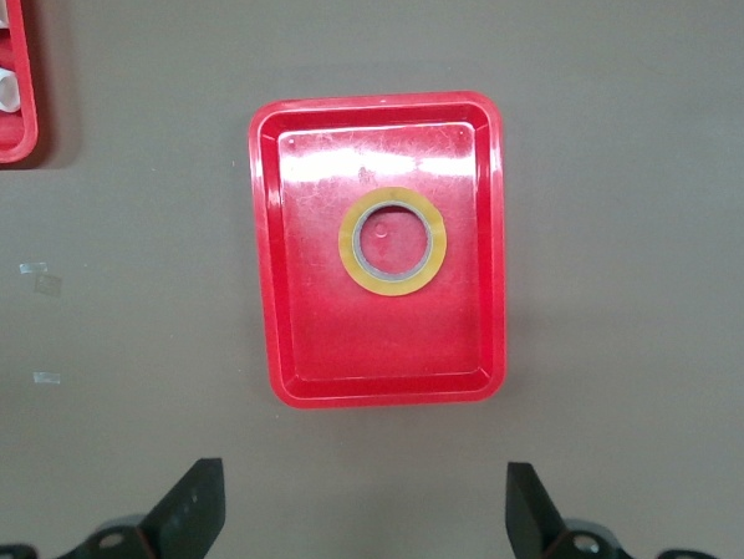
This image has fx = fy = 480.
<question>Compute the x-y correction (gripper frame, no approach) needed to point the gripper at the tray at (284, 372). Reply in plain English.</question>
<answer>Move the gripper 4.7 inches to the left and 2.7 inches down.</answer>
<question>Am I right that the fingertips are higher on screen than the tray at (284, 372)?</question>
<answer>No.</answer>
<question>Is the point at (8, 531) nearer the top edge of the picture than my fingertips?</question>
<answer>No.</answer>
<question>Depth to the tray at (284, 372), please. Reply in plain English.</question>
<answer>Maybe 21.5 inches.</answer>
